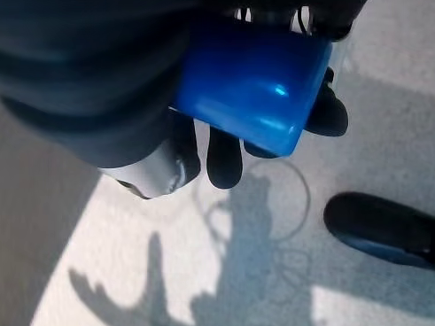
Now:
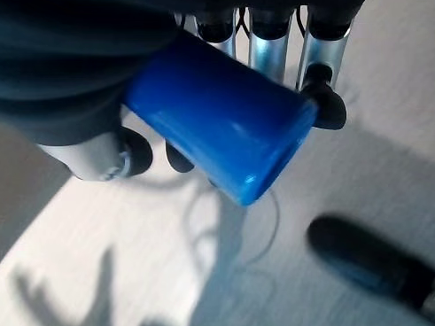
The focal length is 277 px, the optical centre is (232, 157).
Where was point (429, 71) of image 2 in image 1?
[414, 20]
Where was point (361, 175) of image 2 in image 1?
[367, 145]
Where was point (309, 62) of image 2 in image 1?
moved
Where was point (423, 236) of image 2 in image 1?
out of view
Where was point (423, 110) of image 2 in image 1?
[417, 63]
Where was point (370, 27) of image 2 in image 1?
out of view
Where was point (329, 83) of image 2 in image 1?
on the gripper
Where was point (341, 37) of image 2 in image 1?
on the gripper
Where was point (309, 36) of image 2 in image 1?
on the gripper
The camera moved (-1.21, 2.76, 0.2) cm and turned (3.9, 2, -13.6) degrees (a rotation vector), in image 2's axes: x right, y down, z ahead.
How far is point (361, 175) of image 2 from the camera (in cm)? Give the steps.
Same point in image 1: (367, 145)
Lens distortion: small
Without the rotation = (367, 145) rotated by (-3.9, -2, 13.6) degrees = (353, 194)
Disparity in y = 194 − 175 = 19 px
Pixels from centre = 194 − 157 = 37 px
Depth = (focal length × move down − pixels from centre × move ahead) / disparity = (277 × 2.76 − 37 × 0.2) / 19 = (764.52 − 7.4) / 19 = 757.12 / 19 = 39.8 cm
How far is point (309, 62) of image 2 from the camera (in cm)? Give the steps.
Same point in image 1: it moved, so can't triangulate
Depth ≈ 13.4 cm
